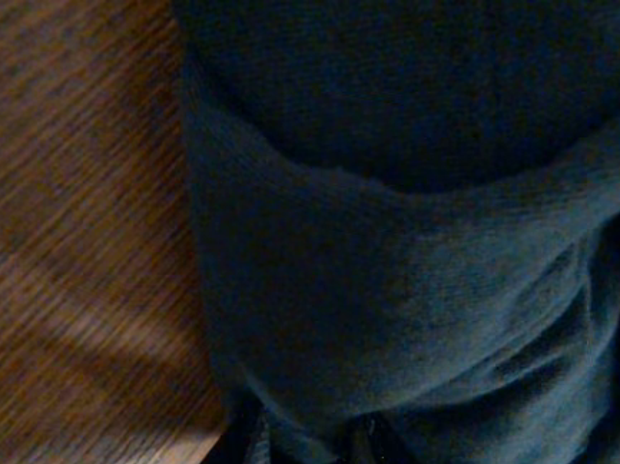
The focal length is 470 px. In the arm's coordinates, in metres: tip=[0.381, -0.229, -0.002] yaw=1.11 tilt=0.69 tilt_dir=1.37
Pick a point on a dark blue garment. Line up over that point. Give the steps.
Dark blue garment: at (380, 166)
Where the gripper would land: (309, 423)
Error right in the image ≈ -0.001 m
Error up in the image ≈ 0.053 m
Image right, in the arm's axes = (cos(yaw), sin(yaw)) = (cos(1.11), sin(1.11)) = (0.445, 0.896)
Image up, in the arm's axes = (-sin(yaw), cos(yaw)) = (-0.896, 0.445)
Move = error right · image right + error up · image up = -0.001 · (0.445, 0.896) + 0.053 · (-0.896, 0.445) = (-0.048, 0.023) m
Target = tip + move = (0.381, -0.229) + (-0.048, 0.023) = (0.333, -0.206) m
Distance to move = √((-0.048)² + 0.023²) = 0.053 m
Lined up before the move (within 0.02 m)? 0.053 ≥ 0.02, so no
